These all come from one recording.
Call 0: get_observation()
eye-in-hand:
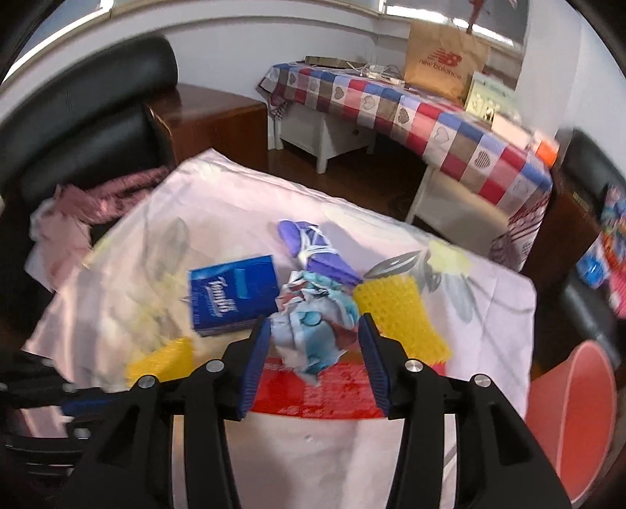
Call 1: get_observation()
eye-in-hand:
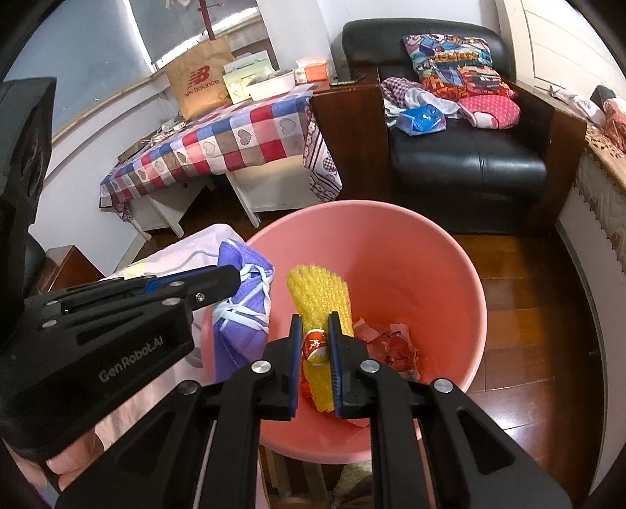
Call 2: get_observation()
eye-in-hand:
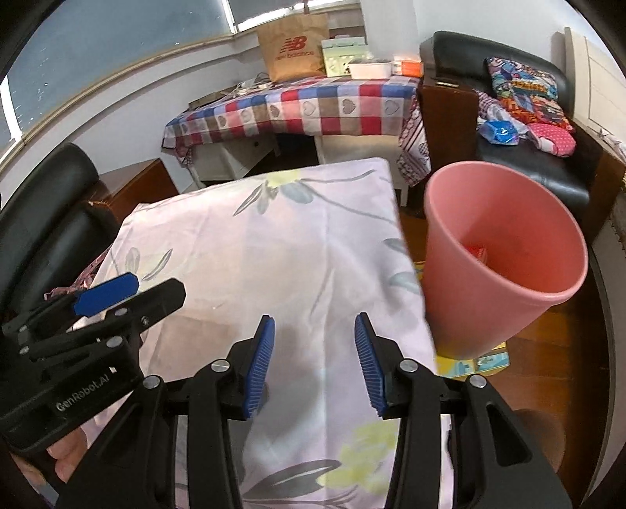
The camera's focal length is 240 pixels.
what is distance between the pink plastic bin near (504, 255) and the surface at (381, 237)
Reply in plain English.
It's about 0.263 metres.
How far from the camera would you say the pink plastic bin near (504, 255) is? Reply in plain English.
Around 0.317 metres.
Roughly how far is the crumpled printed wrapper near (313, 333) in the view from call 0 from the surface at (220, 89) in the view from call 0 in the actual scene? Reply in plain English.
Looks like 1.239 metres.
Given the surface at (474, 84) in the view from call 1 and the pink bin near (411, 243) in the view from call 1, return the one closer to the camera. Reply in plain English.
The pink bin near (411, 243) in the view from call 1 is nearer.
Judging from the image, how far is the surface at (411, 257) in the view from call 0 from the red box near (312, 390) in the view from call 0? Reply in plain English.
Estimated: 0.156 metres.
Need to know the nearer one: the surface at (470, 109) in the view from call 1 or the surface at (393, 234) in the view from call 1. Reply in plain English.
Closer: the surface at (393, 234) in the view from call 1
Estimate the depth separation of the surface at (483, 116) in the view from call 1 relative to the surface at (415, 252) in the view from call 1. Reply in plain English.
Estimated 0.317 metres.
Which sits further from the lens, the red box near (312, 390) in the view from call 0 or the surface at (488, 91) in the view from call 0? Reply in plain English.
The surface at (488, 91) in the view from call 0 is deeper.
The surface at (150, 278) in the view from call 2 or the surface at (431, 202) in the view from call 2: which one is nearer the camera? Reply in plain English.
The surface at (431, 202) in the view from call 2 is nearer.
